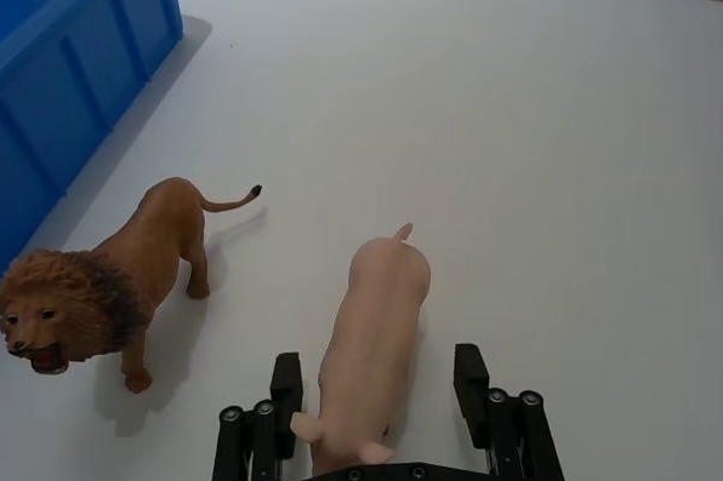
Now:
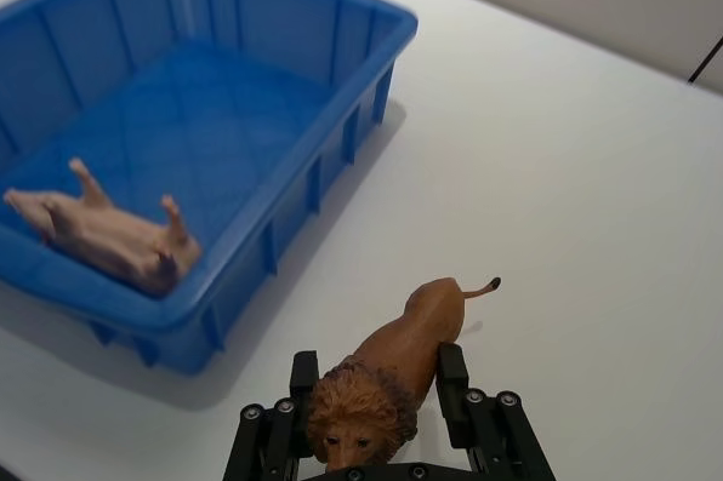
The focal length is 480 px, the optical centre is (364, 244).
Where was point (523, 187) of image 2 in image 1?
[338, 73]
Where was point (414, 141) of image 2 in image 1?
[220, 51]
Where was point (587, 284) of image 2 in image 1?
[407, 145]
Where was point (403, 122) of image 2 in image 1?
[207, 37]
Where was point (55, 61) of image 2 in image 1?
out of view
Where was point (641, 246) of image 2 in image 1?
[461, 103]
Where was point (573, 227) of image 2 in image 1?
[391, 99]
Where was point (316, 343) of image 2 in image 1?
hidden
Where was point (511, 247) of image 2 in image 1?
[327, 128]
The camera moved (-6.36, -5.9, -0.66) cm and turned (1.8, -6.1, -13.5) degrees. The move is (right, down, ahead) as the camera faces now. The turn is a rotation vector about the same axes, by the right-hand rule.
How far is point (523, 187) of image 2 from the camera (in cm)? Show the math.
In image 1: (338, 73)
Lens distortion: small
With the camera's turn undone = (338, 73) rotated by (-1.8, 6.1, 13.5) degrees = (427, 94)
Disparity in x = 427 - 523 = -96 px
Pixels from centre = 427 - 364 = 63 px
Depth = (focal length · move right - pixels from centre · move ahead) / disparity = (480 · (-6.36) - 63 · (-0.66)) / (-96) = (-3052.8 - (-41.58)) / (-96) = -3011.22 / (-96) = 31.4 cm
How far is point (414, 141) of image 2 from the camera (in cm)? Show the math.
In image 1: (220, 51)
Lens distortion: small
With the camera's turn undone = (220, 51) rotated by (-1.8, 6.1, 13.5) degrees = (320, 51)
Disparity in x = 320 - 414 = -94 px
Pixels from centre = 320 - 364 = -44 px
Depth = (focal length · move right - pixels from centre · move ahead) / disparity = (480 · (-6.36) - (-44) · (-0.66)) / (-94) = (-3052.8 - 29.04) / (-94) = -3081.84 / (-94) = 32.8 cm
